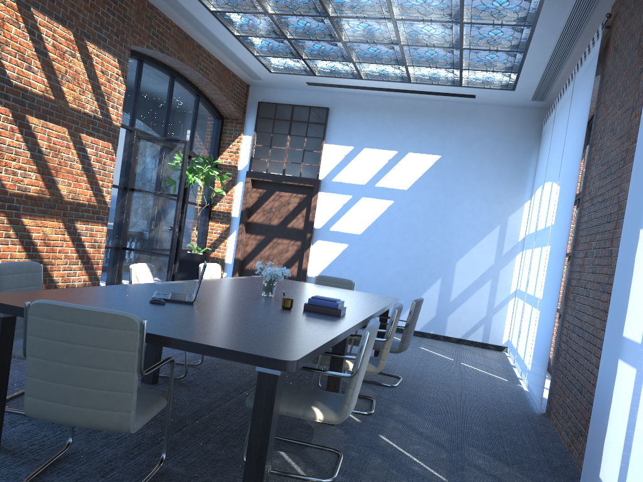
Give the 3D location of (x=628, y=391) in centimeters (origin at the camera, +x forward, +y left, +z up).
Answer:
(296, -163, -68)

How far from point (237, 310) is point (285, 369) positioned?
1.35 metres

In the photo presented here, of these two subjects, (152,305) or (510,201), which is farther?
(510,201)

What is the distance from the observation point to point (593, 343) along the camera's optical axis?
4.13 m

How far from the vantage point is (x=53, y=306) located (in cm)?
243

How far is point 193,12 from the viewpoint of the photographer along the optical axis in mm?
7057

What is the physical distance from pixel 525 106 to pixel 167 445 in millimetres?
8049

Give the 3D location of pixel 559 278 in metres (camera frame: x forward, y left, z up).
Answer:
(5.46, -2.33, -0.15)

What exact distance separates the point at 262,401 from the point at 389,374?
3.74m

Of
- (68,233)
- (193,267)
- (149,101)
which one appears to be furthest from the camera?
(193,267)

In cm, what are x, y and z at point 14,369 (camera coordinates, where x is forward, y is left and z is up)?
(439, 243, -84)

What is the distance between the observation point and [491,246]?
9.17m

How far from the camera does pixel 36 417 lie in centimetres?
254

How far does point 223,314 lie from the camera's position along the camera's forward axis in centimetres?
349

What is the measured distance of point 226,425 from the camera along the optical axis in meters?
3.86

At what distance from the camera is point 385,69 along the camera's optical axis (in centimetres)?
823

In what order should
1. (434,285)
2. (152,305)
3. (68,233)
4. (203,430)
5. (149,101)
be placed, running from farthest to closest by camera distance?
(434,285) → (149,101) → (68,233) → (203,430) → (152,305)

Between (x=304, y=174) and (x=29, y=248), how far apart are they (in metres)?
5.23

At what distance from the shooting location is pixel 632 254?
325 cm

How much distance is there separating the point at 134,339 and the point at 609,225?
351 cm

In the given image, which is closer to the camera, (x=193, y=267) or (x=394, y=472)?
(x=394, y=472)

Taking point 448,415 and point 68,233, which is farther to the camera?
point 68,233

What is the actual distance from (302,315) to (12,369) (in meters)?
2.38
